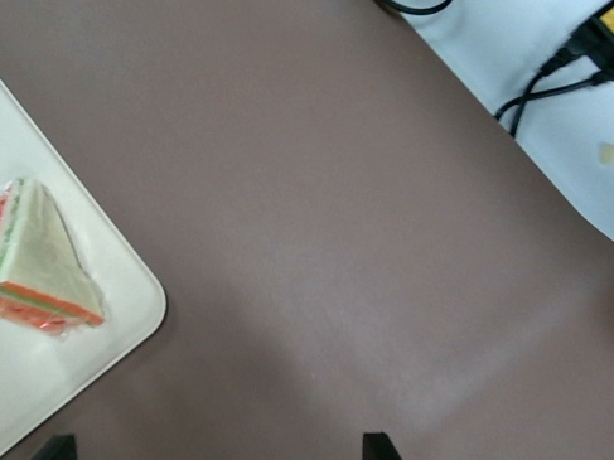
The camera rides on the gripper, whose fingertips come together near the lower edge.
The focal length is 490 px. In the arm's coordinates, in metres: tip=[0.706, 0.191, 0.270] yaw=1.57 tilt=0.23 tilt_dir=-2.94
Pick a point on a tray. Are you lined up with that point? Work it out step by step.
Tray: at (130, 285)
Going straight down, the gripper lands at: (262, 362)
Gap right in the image: about -0.118 m
Gap up in the image: about 0.071 m
Image right, in the arm's axes = (cos(yaw), sin(yaw)) = (cos(1.57), sin(1.57)) = (0.001, 1.000)
Image up, in the arm's axes = (-sin(yaw), cos(yaw)) = (-1.000, 0.001)
Move = gap right * image right + gap up * image up = -0.118 * (0.001, 1.000) + 0.071 * (-1.000, 0.001) = (-0.071, -0.118) m
Goal = tip + move = (0.706, 0.191) + (-0.071, -0.118) = (0.635, 0.073) m
Length of the move = sqrt((-0.071)^2 + (-0.118)^2) = 0.138 m
Lined up (within 0.02 m)? 0.138 >= 0.02, so no
